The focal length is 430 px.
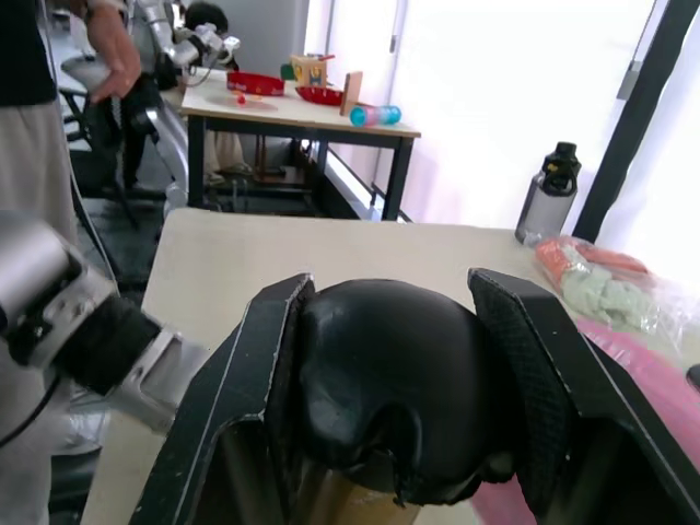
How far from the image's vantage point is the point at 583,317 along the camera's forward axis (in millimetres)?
615

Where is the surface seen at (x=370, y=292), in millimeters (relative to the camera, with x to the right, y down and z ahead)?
(4, 6, 81)

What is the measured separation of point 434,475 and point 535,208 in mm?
838

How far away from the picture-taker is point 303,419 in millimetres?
68

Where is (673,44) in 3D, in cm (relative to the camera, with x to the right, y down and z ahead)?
(60.1, -40.2, 78.7)

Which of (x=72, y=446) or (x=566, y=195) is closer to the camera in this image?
(x=566, y=195)

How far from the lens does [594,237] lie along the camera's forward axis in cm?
94.1

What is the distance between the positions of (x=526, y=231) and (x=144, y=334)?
2.447 ft

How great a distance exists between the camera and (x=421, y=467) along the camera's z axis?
60 millimetres

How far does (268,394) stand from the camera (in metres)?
0.06

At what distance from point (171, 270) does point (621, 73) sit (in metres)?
0.98

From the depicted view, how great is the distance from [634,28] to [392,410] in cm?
112.8

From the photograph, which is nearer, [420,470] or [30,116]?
[420,470]

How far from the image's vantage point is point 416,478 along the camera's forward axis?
0.199ft

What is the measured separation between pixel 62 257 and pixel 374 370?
0.26 metres

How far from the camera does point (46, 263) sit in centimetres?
24.9

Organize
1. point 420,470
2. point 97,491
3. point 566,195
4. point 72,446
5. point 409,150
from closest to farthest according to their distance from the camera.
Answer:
1. point 420,470
2. point 97,491
3. point 566,195
4. point 72,446
5. point 409,150

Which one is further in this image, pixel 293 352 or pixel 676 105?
pixel 676 105

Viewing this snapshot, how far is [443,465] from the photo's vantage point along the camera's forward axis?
6.1cm

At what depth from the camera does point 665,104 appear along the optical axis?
82.7 cm

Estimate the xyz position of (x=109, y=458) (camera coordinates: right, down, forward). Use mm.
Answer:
(-174, 144, 309)

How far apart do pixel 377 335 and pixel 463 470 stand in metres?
0.02

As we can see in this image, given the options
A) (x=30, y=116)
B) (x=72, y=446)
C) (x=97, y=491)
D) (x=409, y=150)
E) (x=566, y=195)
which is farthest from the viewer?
(x=409, y=150)
